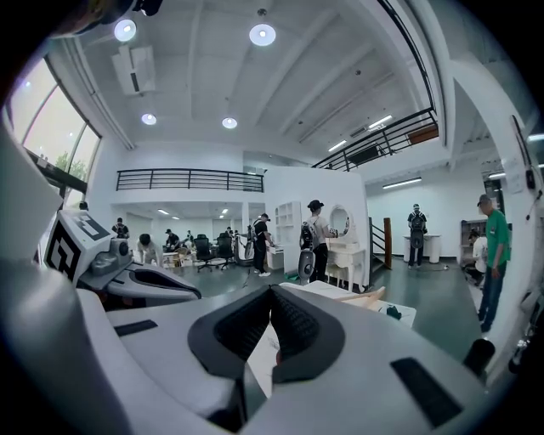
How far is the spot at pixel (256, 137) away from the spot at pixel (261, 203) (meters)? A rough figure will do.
3.0 meters
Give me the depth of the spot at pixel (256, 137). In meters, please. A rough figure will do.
5.0 meters
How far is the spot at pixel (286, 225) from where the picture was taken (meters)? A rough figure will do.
3.4 meters
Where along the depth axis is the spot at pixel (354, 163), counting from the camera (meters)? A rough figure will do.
3.6 meters
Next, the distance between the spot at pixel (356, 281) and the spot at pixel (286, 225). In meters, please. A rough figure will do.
2.1 meters
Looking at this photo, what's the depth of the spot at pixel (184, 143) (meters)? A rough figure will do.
3.8 meters
